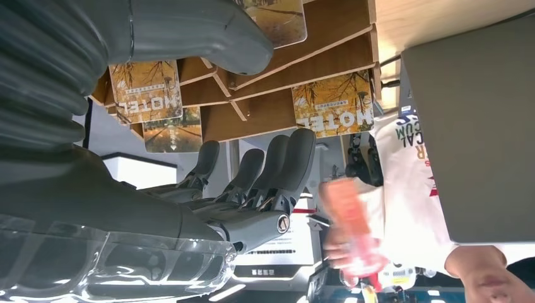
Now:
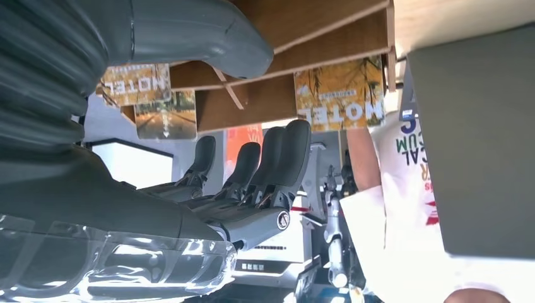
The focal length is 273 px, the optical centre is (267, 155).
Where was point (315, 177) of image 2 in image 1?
[319, 177]
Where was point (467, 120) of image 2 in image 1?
[458, 118]
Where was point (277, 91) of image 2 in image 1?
[277, 105]
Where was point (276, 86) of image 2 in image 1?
[275, 100]
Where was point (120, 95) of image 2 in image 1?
[134, 114]
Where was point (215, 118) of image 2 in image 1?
[219, 131]
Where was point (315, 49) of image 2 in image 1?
[308, 66]
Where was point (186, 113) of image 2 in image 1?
[192, 128]
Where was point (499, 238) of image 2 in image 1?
[491, 228]
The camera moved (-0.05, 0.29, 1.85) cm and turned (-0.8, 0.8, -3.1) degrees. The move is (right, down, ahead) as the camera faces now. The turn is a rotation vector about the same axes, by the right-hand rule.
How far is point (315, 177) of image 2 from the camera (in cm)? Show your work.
Same point in image 1: (319, 177)
Lens distortion: small
With the camera's turn undone = (319, 177) rotated by (0.8, -0.8, 3.1) degrees = (314, 176)
Shift in x = 314 - 315 = -1 px, too small to triangulate
Depth ≈ 355.0 cm
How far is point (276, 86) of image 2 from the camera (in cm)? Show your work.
Same point in image 1: (275, 100)
Lens distortion: small
With the camera's turn undone = (275, 100) rotated by (0.8, -0.8, 3.1) degrees = (274, 96)
Shift in y = 96 - 86 = 10 px
Pixels from centre = 96 - 155 = -59 px
Depth = (focal length * move down - pixels from centre * move ahead) / shift = (273 * 0.29 - (-59) * 1.85) / 10 = (79.17 - (-109.15)) / 10 = 188.32 / 10 = 18.8 cm
